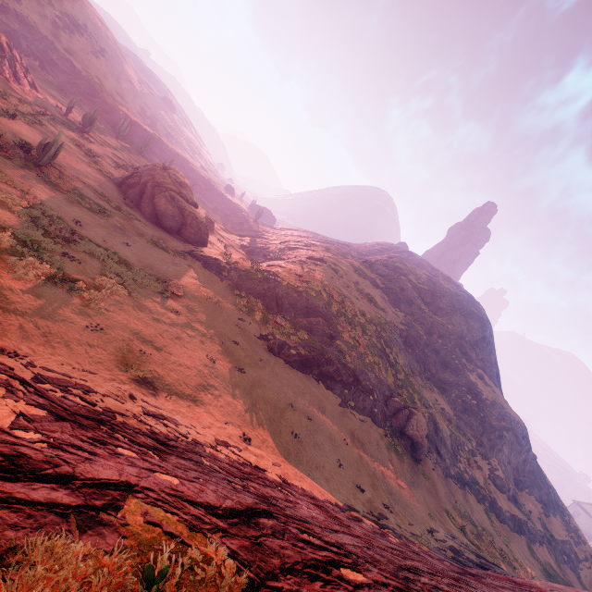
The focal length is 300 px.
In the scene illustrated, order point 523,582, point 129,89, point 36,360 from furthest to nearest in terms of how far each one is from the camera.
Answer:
point 129,89 → point 523,582 → point 36,360

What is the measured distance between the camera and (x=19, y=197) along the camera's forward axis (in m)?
16.0

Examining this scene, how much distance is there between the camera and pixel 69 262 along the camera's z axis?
14.7 metres

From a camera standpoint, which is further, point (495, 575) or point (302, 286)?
point (302, 286)

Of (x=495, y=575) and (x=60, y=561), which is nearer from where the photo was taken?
(x=60, y=561)

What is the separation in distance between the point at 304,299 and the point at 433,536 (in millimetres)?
19894

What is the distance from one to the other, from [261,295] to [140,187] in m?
16.4

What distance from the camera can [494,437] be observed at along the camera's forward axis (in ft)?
133

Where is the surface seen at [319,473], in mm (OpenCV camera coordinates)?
(1220, 9164, 15312)

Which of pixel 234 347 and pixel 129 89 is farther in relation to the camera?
pixel 129 89

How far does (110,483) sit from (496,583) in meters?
17.8

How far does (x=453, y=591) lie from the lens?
5.67m

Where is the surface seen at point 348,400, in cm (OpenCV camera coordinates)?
(447, 890, 2533)

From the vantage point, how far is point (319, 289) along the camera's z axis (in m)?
32.7

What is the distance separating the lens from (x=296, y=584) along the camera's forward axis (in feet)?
13.8

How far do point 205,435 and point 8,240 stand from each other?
12.0 m

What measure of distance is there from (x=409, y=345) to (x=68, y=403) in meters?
43.0

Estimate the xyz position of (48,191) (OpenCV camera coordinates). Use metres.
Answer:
(-15.65, -6.58, 18.72)

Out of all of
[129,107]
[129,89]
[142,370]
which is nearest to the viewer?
[142,370]

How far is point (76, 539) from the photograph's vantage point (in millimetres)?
3146

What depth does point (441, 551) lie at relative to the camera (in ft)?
50.9

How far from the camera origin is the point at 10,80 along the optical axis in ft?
104

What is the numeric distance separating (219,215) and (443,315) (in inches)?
2027
